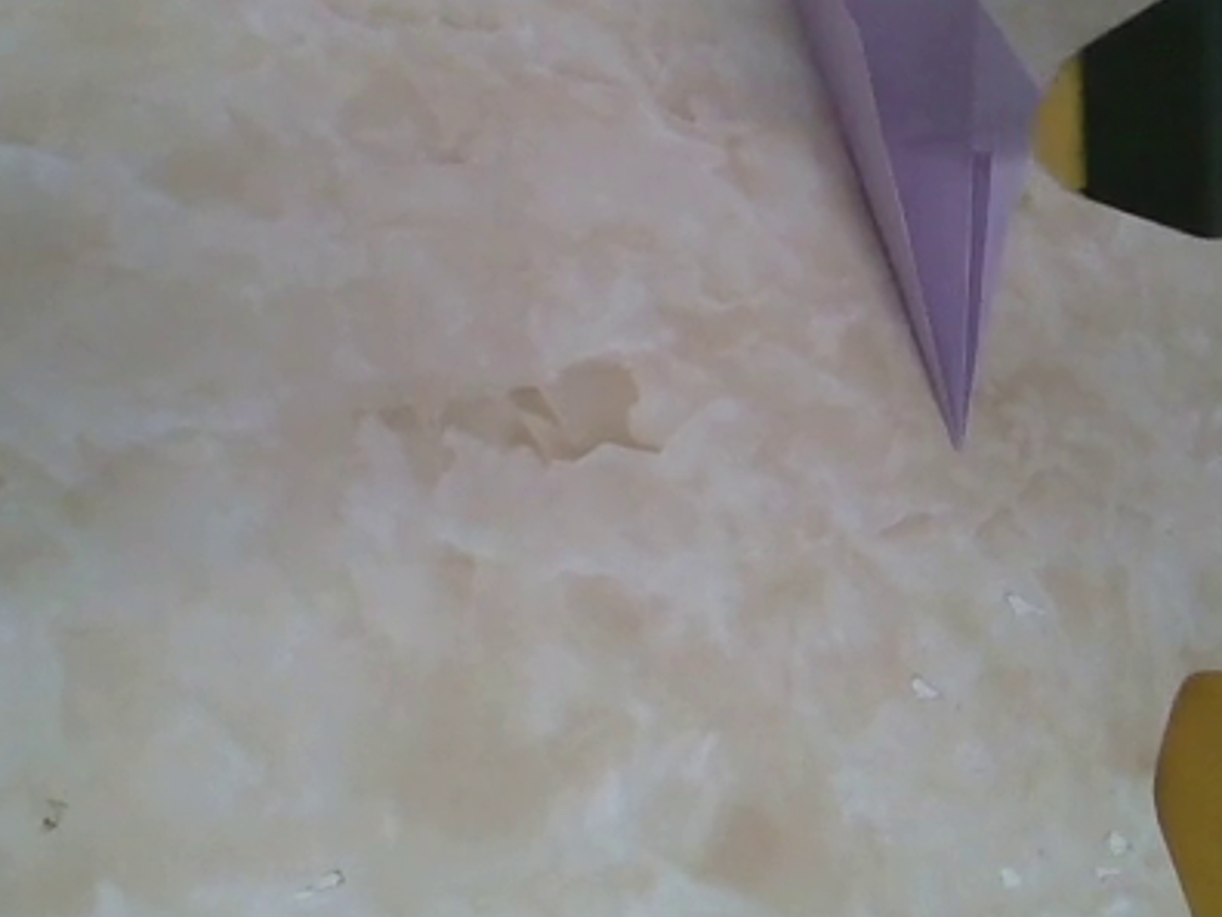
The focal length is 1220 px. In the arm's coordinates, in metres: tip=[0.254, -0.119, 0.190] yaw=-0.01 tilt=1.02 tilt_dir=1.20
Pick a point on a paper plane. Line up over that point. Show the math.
Paper plane: at (927, 106)
Where the gripper would land: (86, 817)
Error right in the image ≈ 0.233 m
Error up in the image ≈ 0.231 m
Image right, in the arm's axes = (cos(yaw), sin(yaw)) = (cos(-0.01), sin(-0.01)) = (1.000, -0.010)
Image up, in the arm's axes = (-sin(yaw), cos(yaw)) = (0.010, 1.000)
Move = error right × image right + error up × image up = 0.233 × (1.000, -0.010) + 0.231 × (0.010, 1.000) = (0.235, 0.229) m
Goal = tip + move = (0.254, -0.119) + (0.235, 0.229) = (0.489, 0.110) m
Distance to move = √(0.235² + 0.229²) = 0.328 m
Lined up before moving (within 0.02 m)? 0.328 ≥ 0.02, so no
